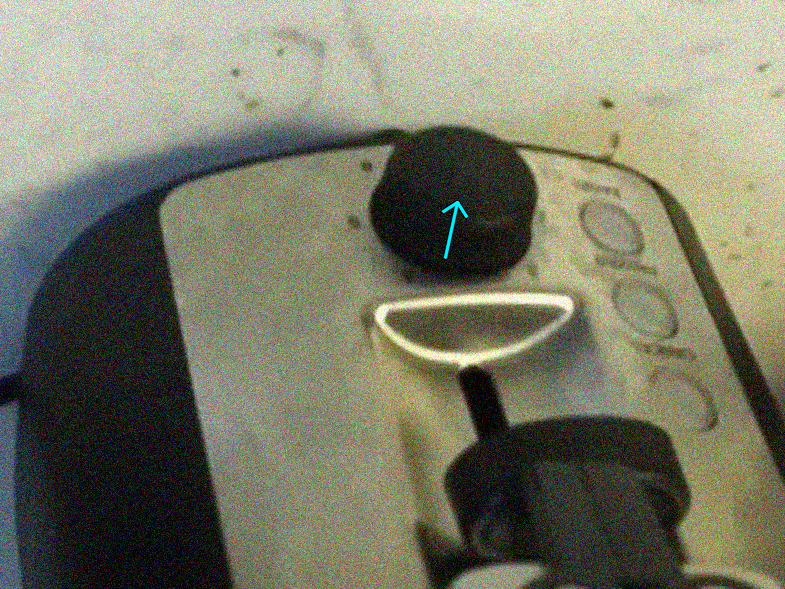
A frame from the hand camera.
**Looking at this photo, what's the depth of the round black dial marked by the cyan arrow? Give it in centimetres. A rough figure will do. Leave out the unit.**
21

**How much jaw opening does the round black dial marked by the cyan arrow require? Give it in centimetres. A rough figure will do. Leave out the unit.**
3

